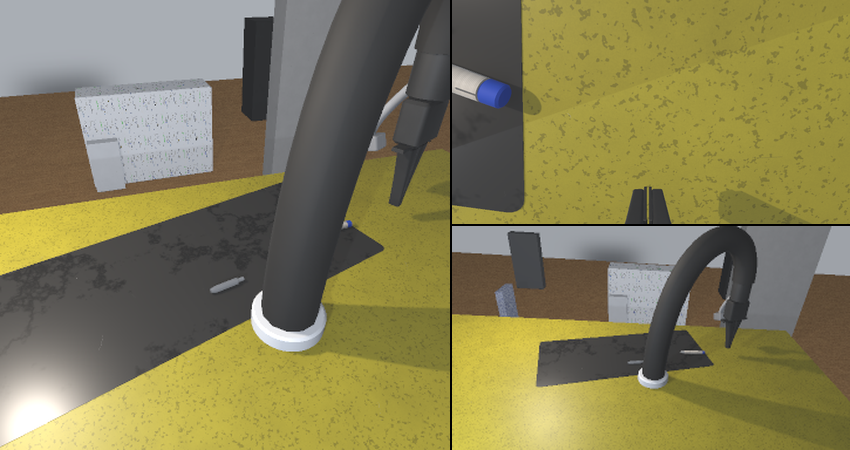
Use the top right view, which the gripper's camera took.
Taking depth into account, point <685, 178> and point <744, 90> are 5.5 cm apart.
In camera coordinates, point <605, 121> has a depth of 11.6 cm.
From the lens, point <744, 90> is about 11.1 cm away.
